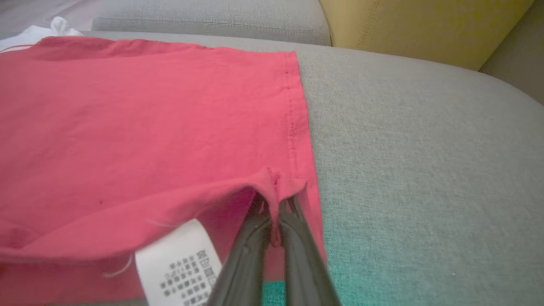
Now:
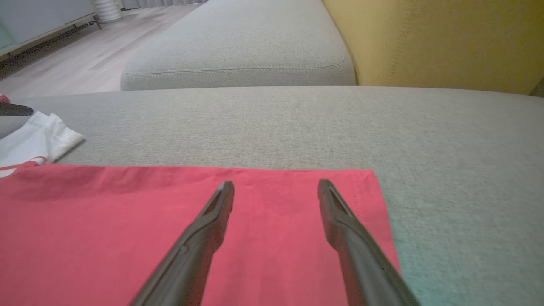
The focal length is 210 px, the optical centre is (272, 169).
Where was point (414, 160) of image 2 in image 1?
[366, 97]
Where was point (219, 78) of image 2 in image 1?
[199, 31]
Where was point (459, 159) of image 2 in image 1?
[401, 99]
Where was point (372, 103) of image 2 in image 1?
[340, 57]
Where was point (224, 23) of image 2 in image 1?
out of view
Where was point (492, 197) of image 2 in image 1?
[421, 124]
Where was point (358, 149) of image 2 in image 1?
[324, 86]
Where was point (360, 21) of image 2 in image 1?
out of view
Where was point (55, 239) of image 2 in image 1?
[53, 134]
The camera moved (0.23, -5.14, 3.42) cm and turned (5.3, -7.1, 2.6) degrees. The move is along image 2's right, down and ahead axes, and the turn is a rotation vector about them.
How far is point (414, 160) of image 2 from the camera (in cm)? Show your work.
Match in image 1: (366, 97)
Lens distortion: small
With the camera's turn undone = (366, 97) rotated by (-5.3, 7.1, -2.6) degrees = (393, 109)
Disparity in y = 109 − 160 = -51 px
Pixels from centre = 109 − 169 = -60 px
Depth = (focal length × move down − pixels from centre × move ahead) ÷ disparity = (210 × (-5.14) − (-60) × 3.42) ÷ (-51) = (-1079.4 − (-205.2)) ÷ (-51) = -874.2 ÷ (-51) = 17.1 cm
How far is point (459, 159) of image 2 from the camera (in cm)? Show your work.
Match in image 1: (401, 99)
Lens distortion: too large to triangulate
Depth ≈ 16.9 cm
